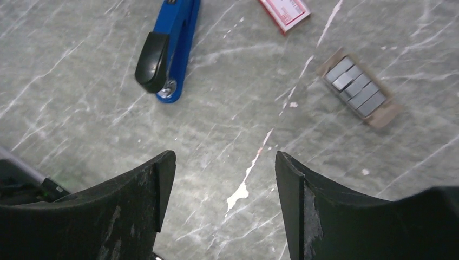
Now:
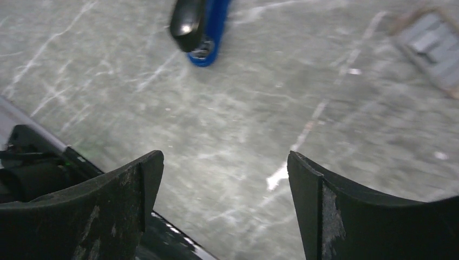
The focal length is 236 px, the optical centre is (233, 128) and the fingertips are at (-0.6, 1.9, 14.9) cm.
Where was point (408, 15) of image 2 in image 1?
[330, 59]
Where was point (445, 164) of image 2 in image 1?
[369, 179]
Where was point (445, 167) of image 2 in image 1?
[370, 181]
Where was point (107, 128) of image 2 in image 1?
[84, 159]
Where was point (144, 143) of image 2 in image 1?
[118, 171]
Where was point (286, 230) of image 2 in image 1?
[245, 244]
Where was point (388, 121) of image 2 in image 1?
[322, 144]
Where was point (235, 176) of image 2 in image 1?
[199, 198]
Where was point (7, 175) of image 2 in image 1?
out of view
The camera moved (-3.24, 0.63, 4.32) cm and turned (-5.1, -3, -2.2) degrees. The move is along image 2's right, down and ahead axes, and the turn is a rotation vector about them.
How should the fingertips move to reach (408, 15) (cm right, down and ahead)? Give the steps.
Same point in image 1: (330, 59)
Lens distortion: small
Corrected for the turn = (330, 59) rotated by (5.1, 3, 2.2) degrees = (351, 38)
Shift in x = 351 - 408 = -57 px
Pixels from centre = 351 - 233 = 118 px
Depth = (focal length * move right - pixels from centre * move ahead) / shift = (236 * (-3.24) - 118 * 4.32) / (-57) = (-764.64 - 509.76) / (-57) = -1274.4 / (-57) = 22.4 cm
Right of the camera ≈ 16.9 cm
Down from the camera ≈ -11.0 cm
From the fingertips = (right, down, depth) - fingertips = (16.9, -11.0, 22.4) - (-0.6, 1.9, 14.9) = (17.5, -12.9, 7.5) cm
If I closed now, would that point be between the fingertips? no
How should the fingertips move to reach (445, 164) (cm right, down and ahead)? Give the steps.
Same point in image 1: (369, 179)
Lens distortion: small
Corrected for the turn = (369, 179) rotated by (5.1, 3, 2.2) degrees = (382, 164)
Shift in x = 382 - 445 = -63 px
Pixels from centre = 382 - 233 = 149 px
Depth = (focal length * move right - pixels from centre * move ahead) / shift = (236 * (-3.24) - 149 * 4.32) / (-63) = (-764.64 - 643.68) / (-63) = -1408.32 / (-63) = 22.4 cm
Right of the camera ≈ 20.4 cm
Down from the camera ≈ 3.5 cm
From the fingertips = (right, down, depth) - fingertips = (20.4, 3.5, 22.4) - (-0.6, 1.9, 14.9) = (21.0, 1.6, 7.5) cm
If I closed now, would that point be between the fingertips? no
